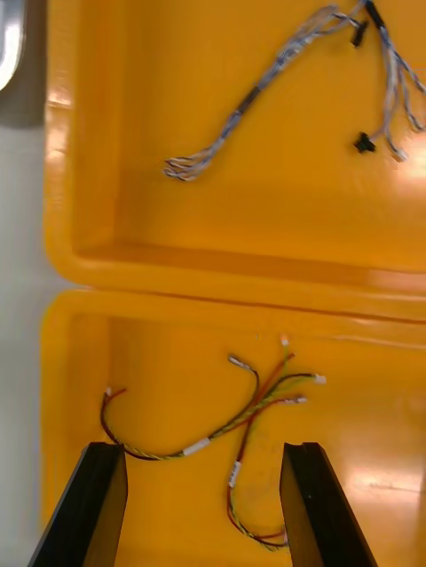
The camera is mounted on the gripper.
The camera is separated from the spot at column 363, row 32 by 21.1 cm.
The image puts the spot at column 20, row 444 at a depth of 29.0 cm.
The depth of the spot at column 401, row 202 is 23.9 cm.
